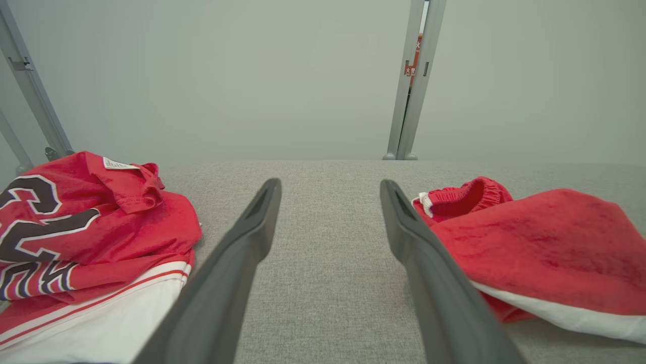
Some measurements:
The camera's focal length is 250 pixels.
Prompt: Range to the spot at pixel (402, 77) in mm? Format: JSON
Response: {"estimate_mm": 632}

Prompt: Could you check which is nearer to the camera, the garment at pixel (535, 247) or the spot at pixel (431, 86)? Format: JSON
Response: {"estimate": "garment at pixel (535, 247)"}

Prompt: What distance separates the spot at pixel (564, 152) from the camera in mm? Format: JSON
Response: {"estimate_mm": 746}

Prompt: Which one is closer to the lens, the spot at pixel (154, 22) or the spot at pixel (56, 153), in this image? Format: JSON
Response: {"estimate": "spot at pixel (154, 22)"}

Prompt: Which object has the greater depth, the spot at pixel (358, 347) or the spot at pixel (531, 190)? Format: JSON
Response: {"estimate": "spot at pixel (531, 190)"}

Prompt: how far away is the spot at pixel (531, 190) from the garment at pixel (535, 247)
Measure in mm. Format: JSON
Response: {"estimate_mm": 245}

